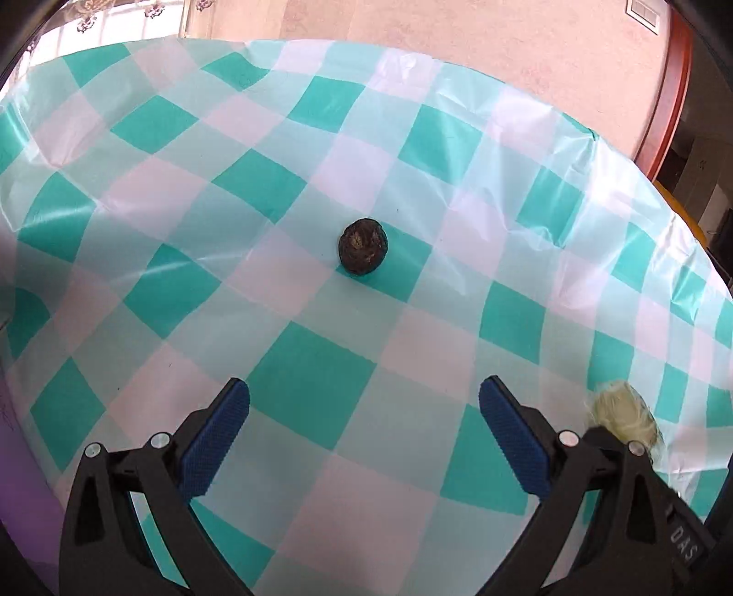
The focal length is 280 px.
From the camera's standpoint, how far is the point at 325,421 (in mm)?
129

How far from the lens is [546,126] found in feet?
0.545

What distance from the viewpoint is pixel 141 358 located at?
0.123 meters

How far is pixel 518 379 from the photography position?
0.554 ft

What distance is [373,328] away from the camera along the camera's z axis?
0.176m

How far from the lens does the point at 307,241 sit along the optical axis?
7.79 inches

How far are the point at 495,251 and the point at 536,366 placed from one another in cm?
9.8

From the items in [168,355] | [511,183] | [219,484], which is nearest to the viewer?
[219,484]

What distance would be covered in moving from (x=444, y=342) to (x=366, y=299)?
6.0 centimetres

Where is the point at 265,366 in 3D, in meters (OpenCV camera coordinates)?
(-0.054, 0.034, 0.142)

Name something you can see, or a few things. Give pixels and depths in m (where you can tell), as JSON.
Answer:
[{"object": "checked tablecloth", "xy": [183, 284], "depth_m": 0.159}, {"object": "small dark wrinkled fruit", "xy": [363, 247], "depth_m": 0.193}, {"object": "wrapped fruit", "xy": [623, 412]}]

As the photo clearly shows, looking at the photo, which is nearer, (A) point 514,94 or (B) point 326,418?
(B) point 326,418

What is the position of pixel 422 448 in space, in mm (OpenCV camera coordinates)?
(29, 74, 128)

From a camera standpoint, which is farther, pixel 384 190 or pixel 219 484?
pixel 384 190

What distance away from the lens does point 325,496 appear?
0.104 meters

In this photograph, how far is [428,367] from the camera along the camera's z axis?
0.536ft

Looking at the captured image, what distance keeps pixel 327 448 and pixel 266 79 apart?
1.050ft

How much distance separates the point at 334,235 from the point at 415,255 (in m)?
0.064
